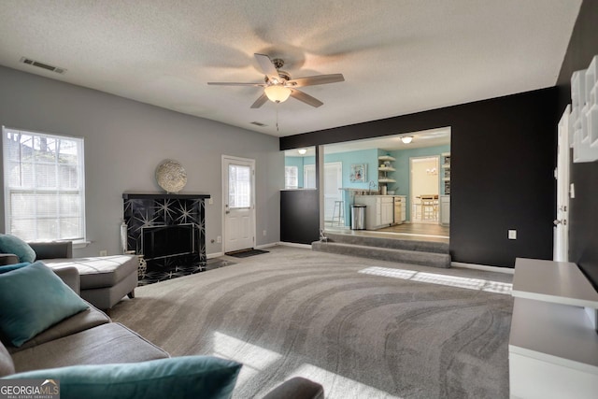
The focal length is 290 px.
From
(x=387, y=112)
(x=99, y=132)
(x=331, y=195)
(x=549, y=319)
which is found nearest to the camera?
(x=549, y=319)

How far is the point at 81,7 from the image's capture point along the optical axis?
228 centimetres

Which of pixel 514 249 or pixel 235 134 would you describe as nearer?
pixel 514 249

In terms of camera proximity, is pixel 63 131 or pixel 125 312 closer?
pixel 125 312

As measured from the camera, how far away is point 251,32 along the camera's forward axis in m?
2.62

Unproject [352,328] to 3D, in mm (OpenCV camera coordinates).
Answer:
(472, 1132, 2523)

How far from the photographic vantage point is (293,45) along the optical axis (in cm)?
285

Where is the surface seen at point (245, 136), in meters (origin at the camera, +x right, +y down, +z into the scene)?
(-1.19, -1.39, 6.37)

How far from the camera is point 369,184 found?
905 centimetres

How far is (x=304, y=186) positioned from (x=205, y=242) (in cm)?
578

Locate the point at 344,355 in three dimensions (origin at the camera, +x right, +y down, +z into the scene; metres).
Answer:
(0.33, 1.14, 2.11)

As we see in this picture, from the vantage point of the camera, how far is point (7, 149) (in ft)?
11.1

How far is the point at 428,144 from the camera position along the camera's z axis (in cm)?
854

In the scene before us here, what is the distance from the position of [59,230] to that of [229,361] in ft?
14.4

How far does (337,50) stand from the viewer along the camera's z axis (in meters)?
2.95

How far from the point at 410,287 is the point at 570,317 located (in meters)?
2.16

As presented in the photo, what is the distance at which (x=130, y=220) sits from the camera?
4426mm

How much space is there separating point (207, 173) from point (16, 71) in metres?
2.88

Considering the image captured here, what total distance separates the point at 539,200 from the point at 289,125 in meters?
4.43

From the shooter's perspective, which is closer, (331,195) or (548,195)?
(548,195)

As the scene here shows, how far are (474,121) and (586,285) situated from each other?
3700mm

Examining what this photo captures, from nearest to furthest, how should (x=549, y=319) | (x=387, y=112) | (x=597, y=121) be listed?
(x=597, y=121), (x=549, y=319), (x=387, y=112)

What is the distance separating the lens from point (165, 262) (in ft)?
16.0
